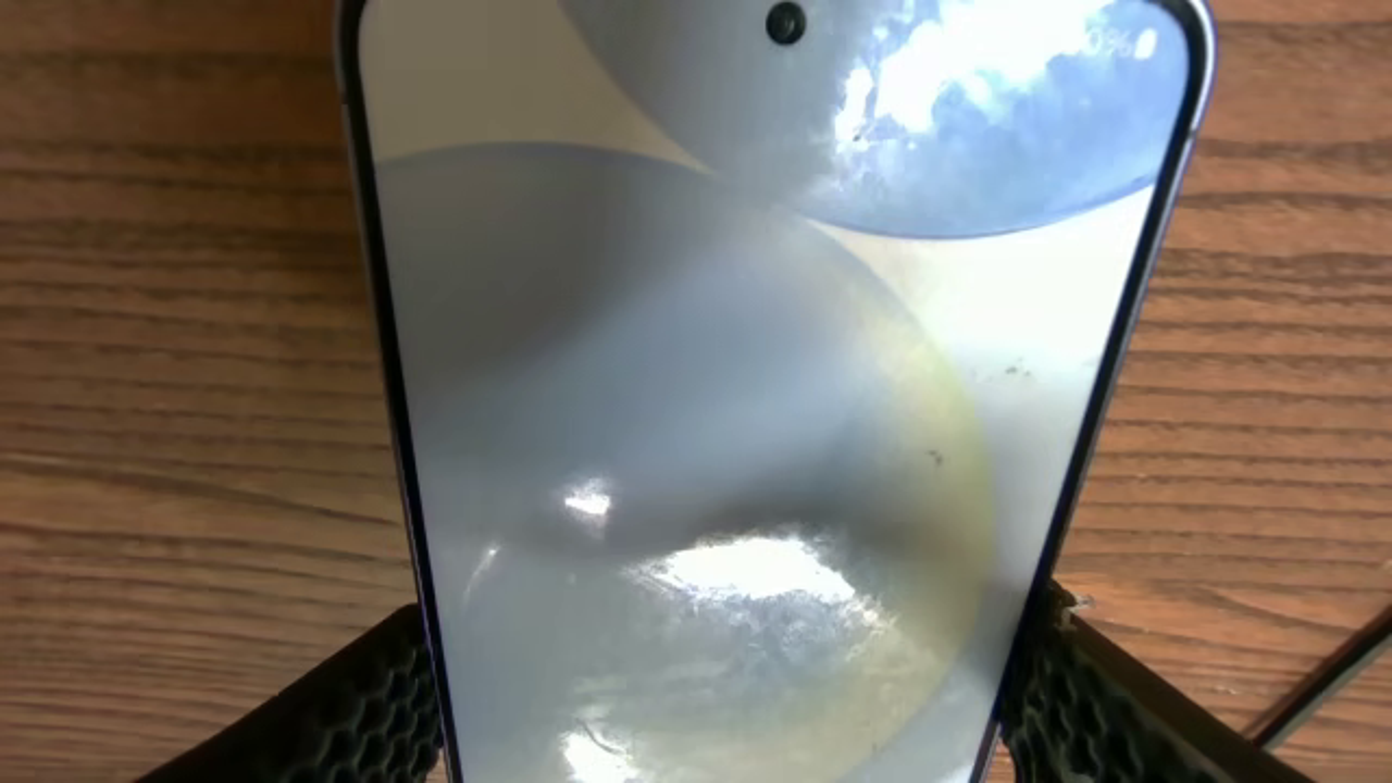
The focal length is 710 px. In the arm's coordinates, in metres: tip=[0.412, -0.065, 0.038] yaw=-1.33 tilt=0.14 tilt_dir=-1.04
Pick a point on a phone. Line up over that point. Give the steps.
Phone: at (766, 227)
Spot straight below the gripper: (690, 642)
Gap right in the picture ≈ 0.007 m
Gap up in the picture ≈ 0.057 m
Picture right, in the arm's axes = (cos(yaw), sin(yaw)) = (cos(-1.33), sin(-1.33)) = (0.238, -0.971)
Picture up, in the arm's axes = (-sin(yaw), cos(yaw)) = (0.971, 0.238)
Move = gap right * picture right + gap up * picture up = 0.007 * (0.238, -0.971) + 0.057 * (0.971, 0.238) = (0.057, 0.007) m
Goal = tip + move = (0.412, -0.065) + (0.057, 0.007) = (0.469, -0.058) m
Distance to move = sqrt(0.057^2 + 0.007^2) = 0.057 m
Lined up to begin with (within 0.02 m)? 0.057 >= 0.02, so no
